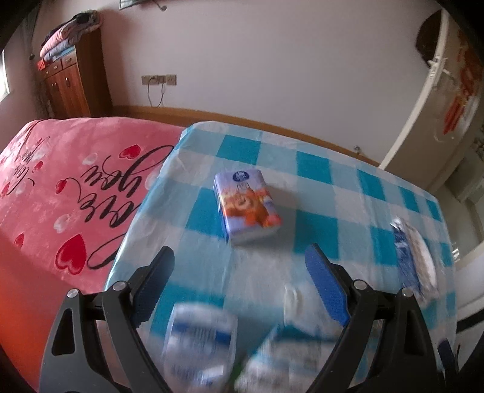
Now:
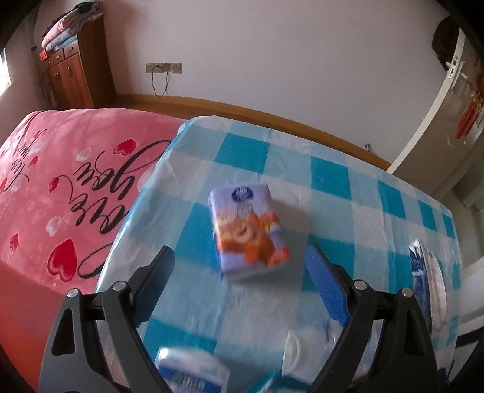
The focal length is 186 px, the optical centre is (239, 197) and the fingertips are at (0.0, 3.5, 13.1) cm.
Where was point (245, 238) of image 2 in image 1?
[244, 207]
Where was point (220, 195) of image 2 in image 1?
[223, 177]
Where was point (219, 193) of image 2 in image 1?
[223, 176]
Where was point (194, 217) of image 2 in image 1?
[201, 198]
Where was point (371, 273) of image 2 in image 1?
[356, 243]
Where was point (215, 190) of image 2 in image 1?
[219, 174]
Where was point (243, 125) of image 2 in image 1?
[238, 128]
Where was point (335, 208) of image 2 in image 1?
[318, 190]
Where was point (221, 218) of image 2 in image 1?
[225, 192]
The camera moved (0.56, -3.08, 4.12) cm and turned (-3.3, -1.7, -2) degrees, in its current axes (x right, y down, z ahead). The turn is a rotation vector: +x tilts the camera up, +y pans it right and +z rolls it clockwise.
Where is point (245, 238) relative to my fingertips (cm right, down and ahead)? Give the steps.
Match in image 1: (244, 207)
Lens distortion: small
Without the rotation = (244, 207) rotated by (3.3, 1.7, 2) degrees = (249, 197)
Parallax in y = 197 - 238 = -41 px
Pixels from centre = 197 - 197 = 0 px
Depth = (focal length * move down - pixels from centre * move ahead) / parallax = (186 * (-3.08) - 0 * 4.12) / (-41) = (-572.88 - 0) / (-41) = -572.88 / (-41) = 14.0 cm
Right of the camera = (x - centre x) * depth / focal length = (245 - 239) * 14.0 / 186 = 0.5 cm
Down from the camera = (y - centre y) * depth / focal length = (238 - 197) * 14.0 / 186 = 3.1 cm
Offset = (right, down, depth) - fingertips = (0.5, 3.1, 14.0) - (0.0, 3.5, 13.1) = (0.5, -0.4, 0.9) cm
Would closing now pinch that exact spot? maybe
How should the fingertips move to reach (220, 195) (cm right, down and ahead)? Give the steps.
Match in image 1: (223, 177)
Lens distortion: small
Without the rotation = (223, 177) rotated by (3.3, 1.7, 2) degrees = (229, 166)
Parallax in y = 166 - 195 = -29 px
Pixels from centre = 166 - 197 = -31 px
Depth = (focal length * move down - pixels from centre * move ahead) / parallax = (186 * (-3.08) - (-31) * 4.12) / (-29) = (-572.88 - (-127.72)) / (-29) = -445.16 / (-29) = 15.4 cm
Right of the camera = (x - centre x) * depth / focal length = (220 - 239) * 15.4 / 186 = -1.6 cm
Down from the camera = (y - centre y) * depth / focal length = (195 - 197) * 15.4 / 186 = -0.2 cm
Offset = (right, down, depth) - fingertips = (-1.6, -0.2, 15.4) - (0.0, 3.5, 13.1) = (-1.6, -3.7, 2.3) cm
Would closing now pinch that exact spot? no
